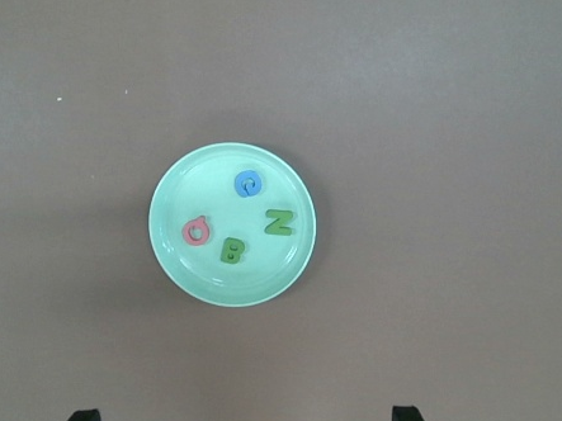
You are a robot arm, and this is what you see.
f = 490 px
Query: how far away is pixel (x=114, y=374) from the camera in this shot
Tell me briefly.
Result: Maybe 648 millimeters.
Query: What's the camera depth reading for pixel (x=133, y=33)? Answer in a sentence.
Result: It's about 572 millimeters away.
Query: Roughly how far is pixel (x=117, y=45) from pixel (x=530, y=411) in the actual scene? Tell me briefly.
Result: 696 millimeters or so.
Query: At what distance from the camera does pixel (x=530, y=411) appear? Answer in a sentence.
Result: It's about 634 millimeters away.
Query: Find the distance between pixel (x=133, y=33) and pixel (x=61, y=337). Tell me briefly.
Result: About 399 millimeters.
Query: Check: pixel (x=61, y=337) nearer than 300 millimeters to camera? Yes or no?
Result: No.
